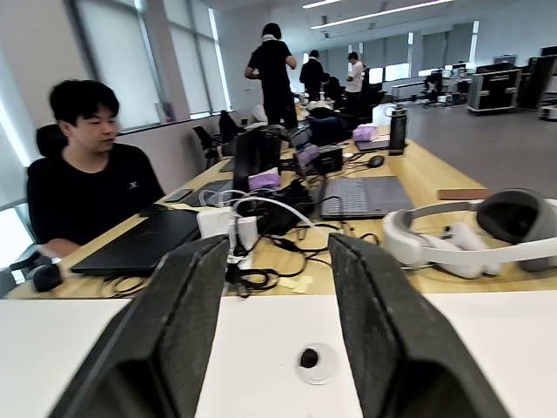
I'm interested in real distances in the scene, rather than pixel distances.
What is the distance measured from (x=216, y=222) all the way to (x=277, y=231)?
161 mm

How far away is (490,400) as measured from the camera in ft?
0.14

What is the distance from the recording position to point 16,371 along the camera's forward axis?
0.39 meters

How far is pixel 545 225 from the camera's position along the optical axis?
38.7cm

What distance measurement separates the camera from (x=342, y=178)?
99.5 cm

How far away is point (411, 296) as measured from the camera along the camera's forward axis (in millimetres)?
60

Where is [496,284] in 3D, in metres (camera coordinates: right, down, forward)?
(0.345, 0.094, 0.417)

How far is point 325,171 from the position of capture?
1.15 metres

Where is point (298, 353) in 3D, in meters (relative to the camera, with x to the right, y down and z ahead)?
(0.027, 0.174, 0.357)

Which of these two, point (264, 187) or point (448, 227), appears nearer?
point (448, 227)

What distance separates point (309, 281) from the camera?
0.50m

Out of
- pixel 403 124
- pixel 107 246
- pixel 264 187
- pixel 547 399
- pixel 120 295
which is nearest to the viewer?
pixel 547 399

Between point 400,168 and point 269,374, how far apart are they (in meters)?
0.97

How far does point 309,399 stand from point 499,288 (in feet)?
1.12

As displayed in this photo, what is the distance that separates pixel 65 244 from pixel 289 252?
879 millimetres

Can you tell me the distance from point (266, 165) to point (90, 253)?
694 millimetres

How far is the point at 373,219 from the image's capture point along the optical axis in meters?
0.68

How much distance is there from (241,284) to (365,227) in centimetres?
34.0

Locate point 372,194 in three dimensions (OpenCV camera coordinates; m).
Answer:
(0.290, -0.092, 0.815)

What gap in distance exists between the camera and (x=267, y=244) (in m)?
0.65

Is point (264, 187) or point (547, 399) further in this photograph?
point (264, 187)

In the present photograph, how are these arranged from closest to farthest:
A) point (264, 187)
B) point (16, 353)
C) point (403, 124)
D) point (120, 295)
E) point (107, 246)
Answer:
1. point (16, 353)
2. point (120, 295)
3. point (107, 246)
4. point (264, 187)
5. point (403, 124)

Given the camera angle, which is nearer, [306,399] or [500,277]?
[306,399]
